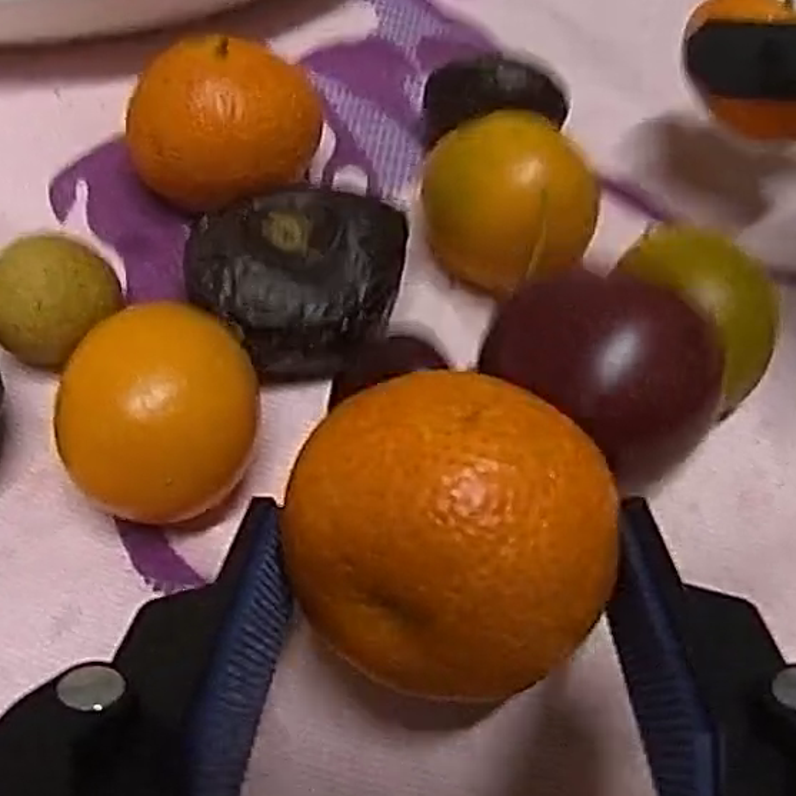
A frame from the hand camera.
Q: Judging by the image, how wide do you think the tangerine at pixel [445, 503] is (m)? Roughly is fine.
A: roughly 0.04 metres
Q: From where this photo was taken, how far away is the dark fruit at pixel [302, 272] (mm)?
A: roughly 162 millimetres
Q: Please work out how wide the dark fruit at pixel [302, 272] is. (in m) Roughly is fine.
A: roughly 0.04 metres
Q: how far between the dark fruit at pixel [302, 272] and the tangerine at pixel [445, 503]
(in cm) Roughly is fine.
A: roughly 7 centimetres
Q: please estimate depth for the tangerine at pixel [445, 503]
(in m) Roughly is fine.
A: roughly 0.10 metres
